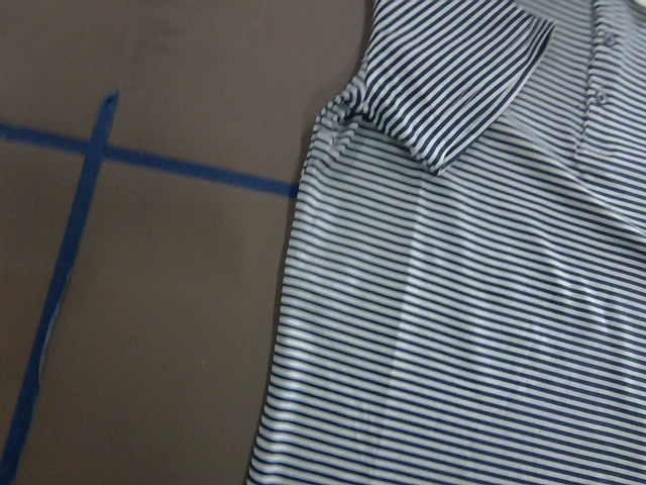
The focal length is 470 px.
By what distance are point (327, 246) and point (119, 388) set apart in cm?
14.9

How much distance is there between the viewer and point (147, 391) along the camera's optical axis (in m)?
0.27

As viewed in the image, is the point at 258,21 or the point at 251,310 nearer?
the point at 251,310

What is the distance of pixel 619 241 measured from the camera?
1.151 feet

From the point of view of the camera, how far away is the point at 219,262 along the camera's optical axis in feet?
0.95

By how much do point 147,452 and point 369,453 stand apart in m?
0.13

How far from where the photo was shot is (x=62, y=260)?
27.1 cm

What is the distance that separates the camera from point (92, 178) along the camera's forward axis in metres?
0.28

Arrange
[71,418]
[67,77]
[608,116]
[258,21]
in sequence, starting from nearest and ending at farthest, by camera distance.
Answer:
[71,418], [67,77], [258,21], [608,116]

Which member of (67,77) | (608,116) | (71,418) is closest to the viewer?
(71,418)

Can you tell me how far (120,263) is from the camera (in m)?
0.28

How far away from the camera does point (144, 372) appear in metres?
0.27

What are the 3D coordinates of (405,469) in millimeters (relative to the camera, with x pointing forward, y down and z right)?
(295, 141, 51)

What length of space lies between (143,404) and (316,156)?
0.606 ft

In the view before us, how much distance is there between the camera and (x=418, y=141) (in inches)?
12.62

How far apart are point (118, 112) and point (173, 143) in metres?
0.04

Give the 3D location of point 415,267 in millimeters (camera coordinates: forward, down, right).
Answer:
(315, 15, 62)

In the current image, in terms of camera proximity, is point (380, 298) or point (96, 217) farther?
point (380, 298)

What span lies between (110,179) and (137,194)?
0.02 m

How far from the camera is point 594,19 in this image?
379mm

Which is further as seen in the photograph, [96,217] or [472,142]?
[472,142]

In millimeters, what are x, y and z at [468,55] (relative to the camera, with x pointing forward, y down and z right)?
(344, -139, 107)

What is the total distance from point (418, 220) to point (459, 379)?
0.357 ft
